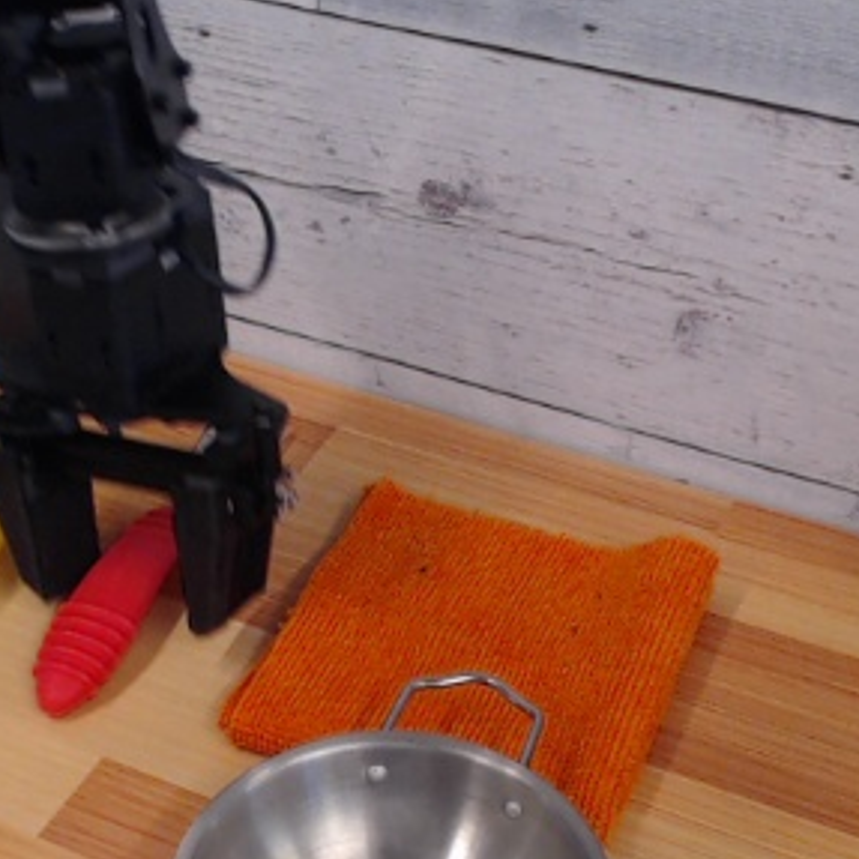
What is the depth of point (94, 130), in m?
0.420
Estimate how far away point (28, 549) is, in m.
0.501
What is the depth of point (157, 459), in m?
0.470
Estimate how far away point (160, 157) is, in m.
0.434
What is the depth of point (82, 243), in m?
0.428
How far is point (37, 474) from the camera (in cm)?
49.5
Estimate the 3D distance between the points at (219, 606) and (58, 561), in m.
0.062
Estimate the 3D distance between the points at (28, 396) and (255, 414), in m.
0.077
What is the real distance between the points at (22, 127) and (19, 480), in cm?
10.0
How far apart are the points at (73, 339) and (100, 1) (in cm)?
8.5
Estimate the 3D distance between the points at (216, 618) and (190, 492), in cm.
3.8
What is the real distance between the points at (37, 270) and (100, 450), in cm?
5.2
